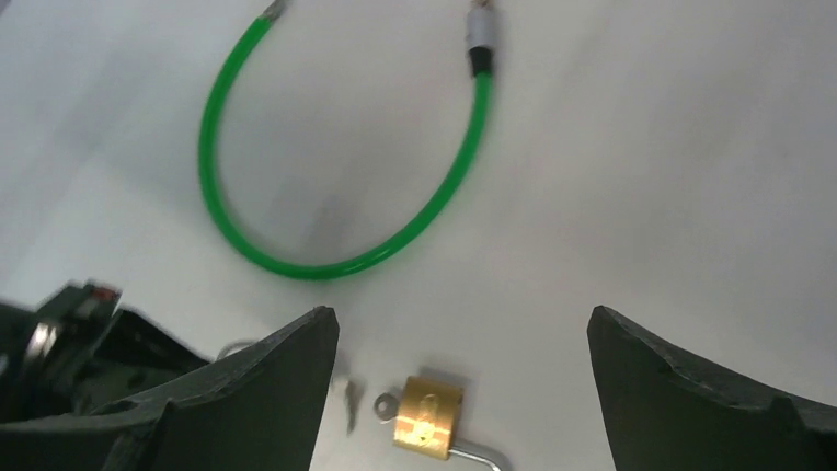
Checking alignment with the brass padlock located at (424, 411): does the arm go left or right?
It's left for the brass padlock located at (424, 411).
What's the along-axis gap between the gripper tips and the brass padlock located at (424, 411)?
It's 39 millimeters.
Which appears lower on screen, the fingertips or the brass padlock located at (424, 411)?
The brass padlock located at (424, 411) is lower in the picture.
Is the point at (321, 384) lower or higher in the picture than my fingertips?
The point at (321, 384) is lower in the picture.
